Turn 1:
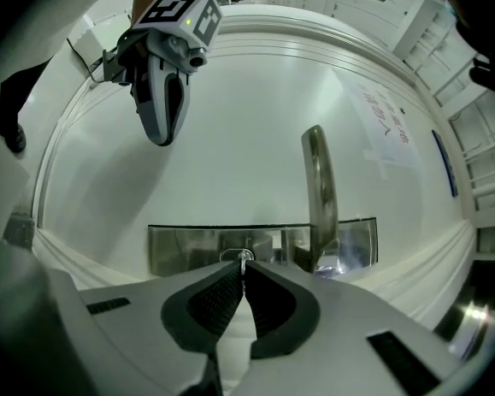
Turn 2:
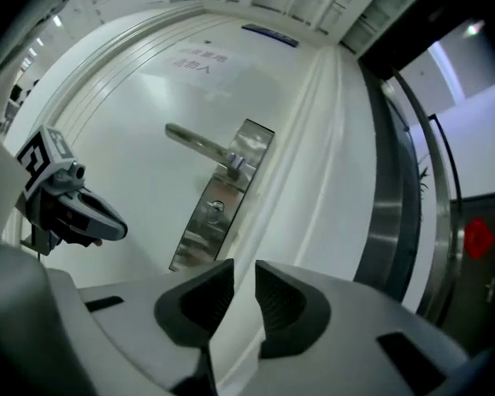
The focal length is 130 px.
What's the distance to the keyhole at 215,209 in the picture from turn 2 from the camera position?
21.1 centimetres
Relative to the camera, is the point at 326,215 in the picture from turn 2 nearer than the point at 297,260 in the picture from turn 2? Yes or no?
No
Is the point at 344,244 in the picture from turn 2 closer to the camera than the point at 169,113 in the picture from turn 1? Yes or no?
No
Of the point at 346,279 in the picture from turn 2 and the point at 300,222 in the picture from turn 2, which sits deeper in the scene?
The point at 346,279 in the picture from turn 2
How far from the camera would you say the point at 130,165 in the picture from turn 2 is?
20.0 centimetres
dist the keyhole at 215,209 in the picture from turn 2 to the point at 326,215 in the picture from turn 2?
20.7 centimetres
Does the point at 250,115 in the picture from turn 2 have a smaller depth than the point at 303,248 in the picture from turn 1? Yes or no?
No
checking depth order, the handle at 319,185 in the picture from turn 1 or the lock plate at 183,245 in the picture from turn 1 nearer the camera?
The handle
